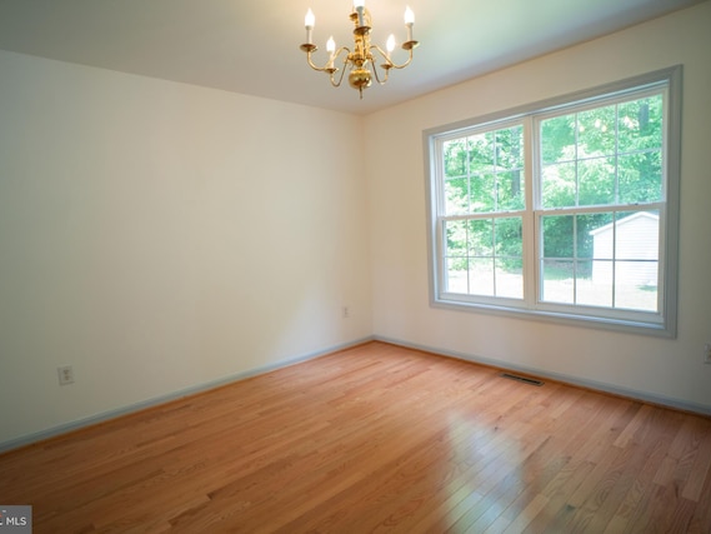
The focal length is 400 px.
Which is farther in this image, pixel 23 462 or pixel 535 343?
pixel 535 343

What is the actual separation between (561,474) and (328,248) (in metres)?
2.84

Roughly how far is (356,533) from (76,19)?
2967mm

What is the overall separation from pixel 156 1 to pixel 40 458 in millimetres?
2735

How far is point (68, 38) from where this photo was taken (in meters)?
2.33

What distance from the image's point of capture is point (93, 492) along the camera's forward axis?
206cm

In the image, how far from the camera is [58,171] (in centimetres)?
262

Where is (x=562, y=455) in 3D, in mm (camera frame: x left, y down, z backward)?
(-1147, 1046, -2235)

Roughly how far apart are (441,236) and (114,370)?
10.1 ft

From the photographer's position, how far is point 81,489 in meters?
2.08

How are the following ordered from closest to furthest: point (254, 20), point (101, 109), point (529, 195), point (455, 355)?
point (254, 20) < point (101, 109) < point (529, 195) < point (455, 355)

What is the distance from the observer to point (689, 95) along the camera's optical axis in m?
2.51

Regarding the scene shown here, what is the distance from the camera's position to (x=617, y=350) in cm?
293

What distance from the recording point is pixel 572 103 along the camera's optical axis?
3002 mm

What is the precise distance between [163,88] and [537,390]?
12.2 ft

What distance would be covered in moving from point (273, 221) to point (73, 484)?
2.41 meters

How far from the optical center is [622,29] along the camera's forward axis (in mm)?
2688

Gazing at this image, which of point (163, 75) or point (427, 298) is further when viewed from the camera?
point (427, 298)

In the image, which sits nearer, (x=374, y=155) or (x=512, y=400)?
(x=512, y=400)

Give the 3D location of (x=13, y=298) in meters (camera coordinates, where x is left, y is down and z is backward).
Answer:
(2.20, 0.20, -2.49)

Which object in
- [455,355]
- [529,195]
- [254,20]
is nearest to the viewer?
[254,20]

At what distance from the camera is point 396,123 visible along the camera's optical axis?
13.6 feet

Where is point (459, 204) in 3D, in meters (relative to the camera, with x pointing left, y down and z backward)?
(-1.00, -0.60, -3.87)
